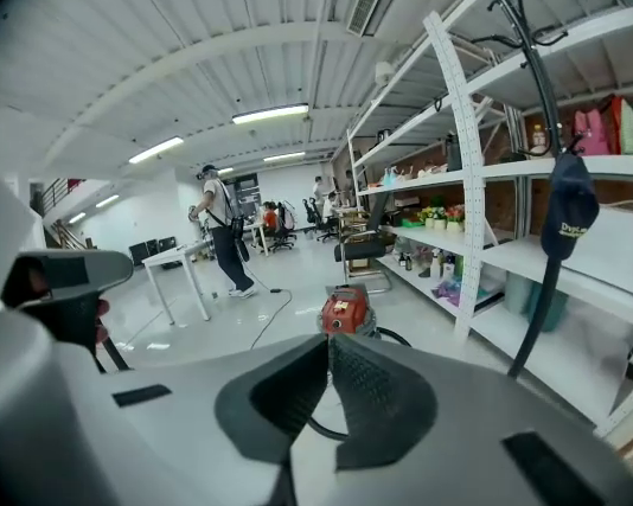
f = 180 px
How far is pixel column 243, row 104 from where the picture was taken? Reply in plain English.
Pixel column 243, row 104 lies at roughly 250.8cm from the camera.

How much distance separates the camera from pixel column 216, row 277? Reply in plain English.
The camera sees pixel column 216, row 277 at a depth of 323.0cm.

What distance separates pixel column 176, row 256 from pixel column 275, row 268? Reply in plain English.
The 3D distance between pixel column 176, row 256 and pixel column 275, row 268 comes to 177.6cm.

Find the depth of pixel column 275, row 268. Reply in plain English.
Pixel column 275, row 268 lies at roughly 318.3cm from the camera.

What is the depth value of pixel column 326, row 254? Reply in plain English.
Pixel column 326, row 254 is at a depth of 349.6cm.

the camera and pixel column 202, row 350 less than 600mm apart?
No

